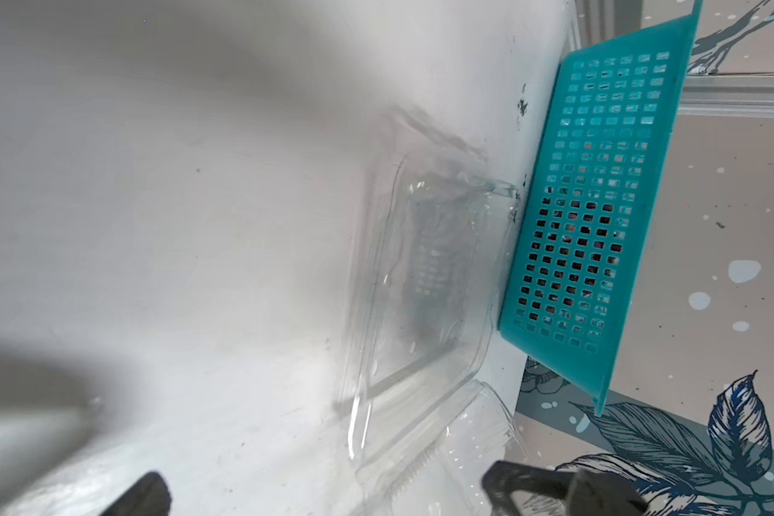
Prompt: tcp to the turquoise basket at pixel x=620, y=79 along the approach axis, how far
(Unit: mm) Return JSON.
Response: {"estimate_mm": 337}

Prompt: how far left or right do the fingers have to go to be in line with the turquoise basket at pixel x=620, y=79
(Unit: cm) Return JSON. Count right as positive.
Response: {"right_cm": 23.2}

